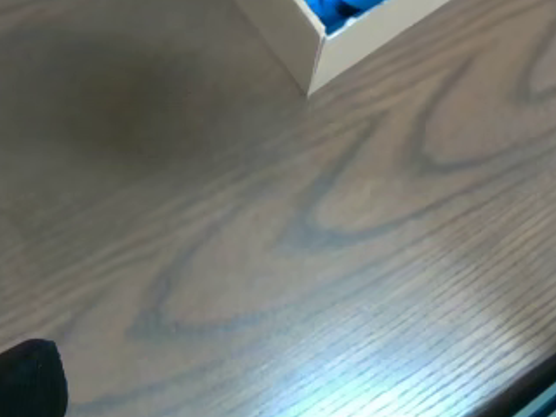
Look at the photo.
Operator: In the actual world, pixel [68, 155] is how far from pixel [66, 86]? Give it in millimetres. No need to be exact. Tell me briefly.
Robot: My estimate is 48 mm.
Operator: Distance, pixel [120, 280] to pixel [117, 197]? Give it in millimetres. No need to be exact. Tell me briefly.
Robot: Straight line: 54 mm.
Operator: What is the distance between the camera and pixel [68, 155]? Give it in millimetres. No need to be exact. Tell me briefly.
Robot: I'd say 381 mm.
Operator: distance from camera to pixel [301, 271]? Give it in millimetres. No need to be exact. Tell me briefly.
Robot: The camera is 374 mm from pixel [301, 271].
